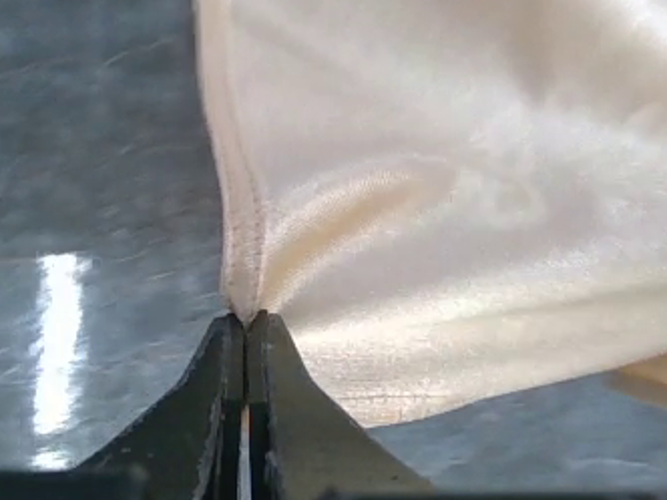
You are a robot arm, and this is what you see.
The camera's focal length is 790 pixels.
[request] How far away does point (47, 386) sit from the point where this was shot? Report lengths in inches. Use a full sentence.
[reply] The scene depth at point (47, 386) is 8.3 inches.
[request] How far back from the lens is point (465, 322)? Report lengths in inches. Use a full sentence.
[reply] From the lens, point (465, 322) is about 6.9 inches away.
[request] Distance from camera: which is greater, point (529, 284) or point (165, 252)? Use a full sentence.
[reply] Comparing point (529, 284) with point (165, 252), the object at greater depth is point (165, 252).
